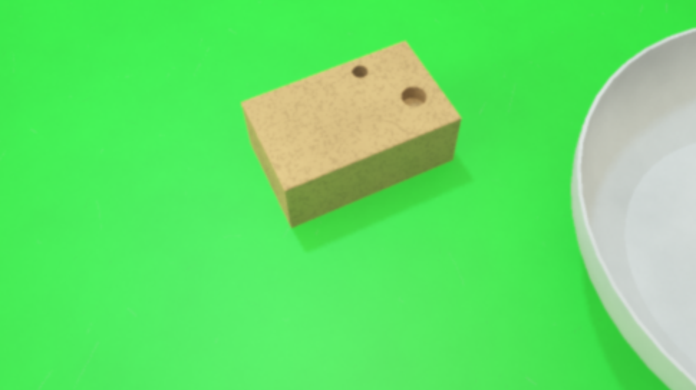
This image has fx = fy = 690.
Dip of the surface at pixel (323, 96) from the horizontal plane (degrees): 0
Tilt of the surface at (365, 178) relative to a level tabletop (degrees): 90
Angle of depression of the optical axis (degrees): 60
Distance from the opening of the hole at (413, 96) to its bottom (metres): 0.011
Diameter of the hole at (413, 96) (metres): 0.015
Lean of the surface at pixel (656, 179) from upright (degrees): 90
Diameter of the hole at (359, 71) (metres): 0.010
